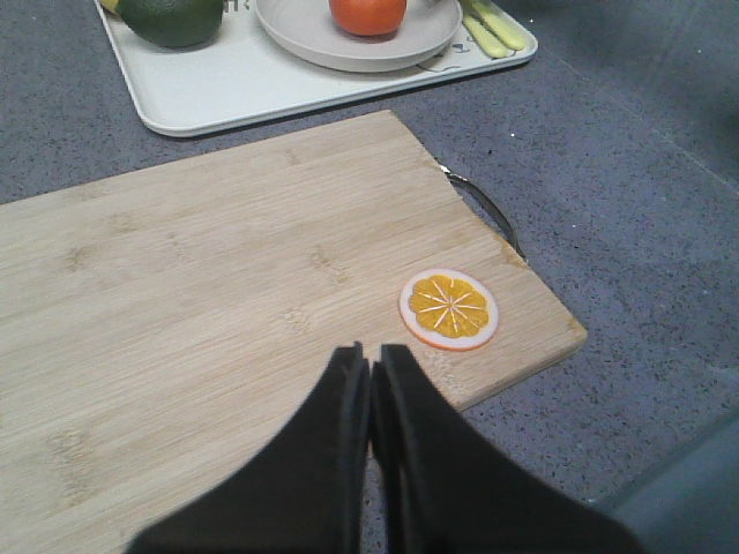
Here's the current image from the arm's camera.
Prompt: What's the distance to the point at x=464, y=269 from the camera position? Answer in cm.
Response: around 35.4 cm

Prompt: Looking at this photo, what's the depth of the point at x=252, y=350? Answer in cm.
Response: around 30.5 cm

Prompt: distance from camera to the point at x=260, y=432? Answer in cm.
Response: around 27.6 cm

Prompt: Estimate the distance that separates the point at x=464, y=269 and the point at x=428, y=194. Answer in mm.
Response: around 68 mm

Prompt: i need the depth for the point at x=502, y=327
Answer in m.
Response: around 0.328 m

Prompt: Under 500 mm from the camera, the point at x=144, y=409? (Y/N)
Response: Y

